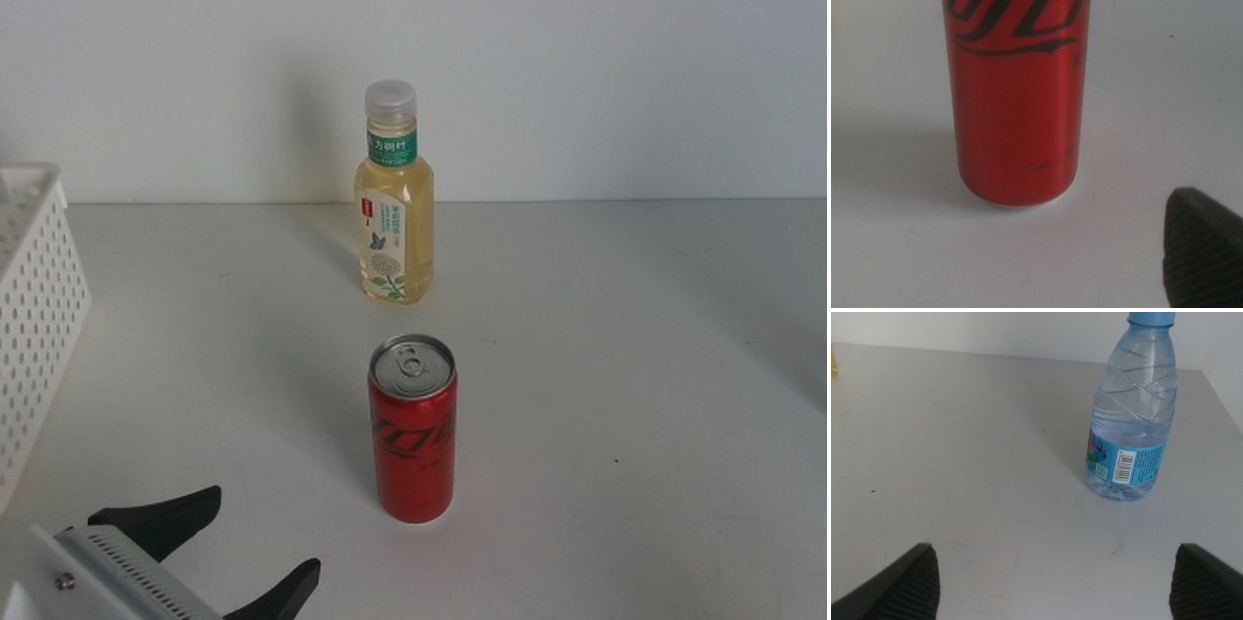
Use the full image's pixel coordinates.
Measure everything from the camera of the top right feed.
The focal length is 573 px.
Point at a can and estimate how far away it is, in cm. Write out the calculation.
Location: (1015, 28)
Edges: (946, 35), (1086, 35)
Apparent size = 1086 − 946 = 140 px
Real size ≈ 5.3 cm
Distance = focal length × real size / apparent size = 573 × 5.3 / 140 = 21.7 cm
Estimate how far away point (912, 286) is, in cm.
22.9
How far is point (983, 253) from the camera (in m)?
0.24
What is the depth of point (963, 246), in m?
0.24
